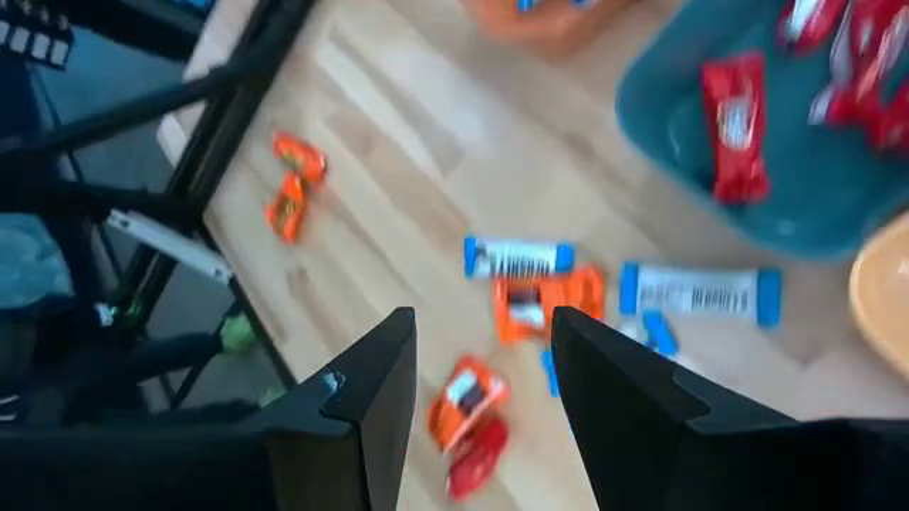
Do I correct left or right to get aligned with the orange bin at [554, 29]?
right

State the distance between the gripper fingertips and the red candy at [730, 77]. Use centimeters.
roughly 27.1 cm

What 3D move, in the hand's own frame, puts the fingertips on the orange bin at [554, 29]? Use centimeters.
right 5.7 cm, up 8.9 cm and forward 24.2 cm

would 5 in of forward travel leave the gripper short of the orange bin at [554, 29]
yes

